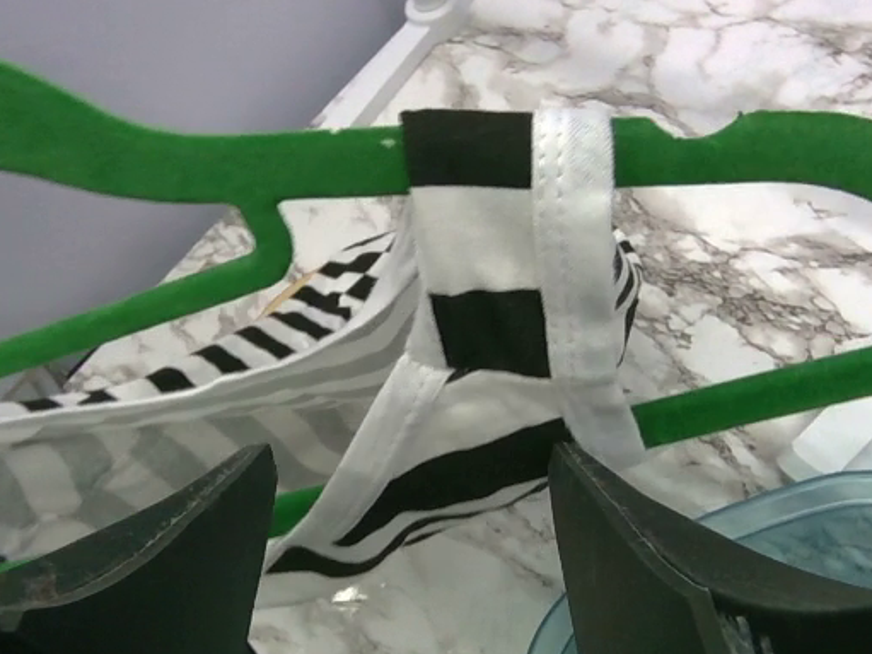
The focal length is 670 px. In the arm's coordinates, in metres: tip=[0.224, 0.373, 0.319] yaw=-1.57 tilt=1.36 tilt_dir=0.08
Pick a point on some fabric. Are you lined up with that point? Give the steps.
Fabric: at (418, 378)
Spot straight below the gripper: (414, 465)
Error right in the picture ≈ 0.007 m
Error up in the picture ≈ 0.013 m
Picture right, in the arm's axes = (cos(yaw), sin(yaw)) = (cos(-1.57), sin(-1.57)) = (0.001, -1.000)
Picture up, in the arm's axes = (-sin(yaw), cos(yaw)) = (1.000, 0.001)
Move = error right · picture right + error up · picture up = 0.007 · (0.001, -1.000) + 0.013 · (1.000, 0.001) = (0.013, -0.007) m
Goal = tip + move = (0.224, 0.373) + (0.013, -0.007) = (0.237, 0.366) m
Distance to move = √(0.013² + (-0.007)²) = 0.015 m
Lined up (within 0.02 m)? 0.015 < 0.02, so yes
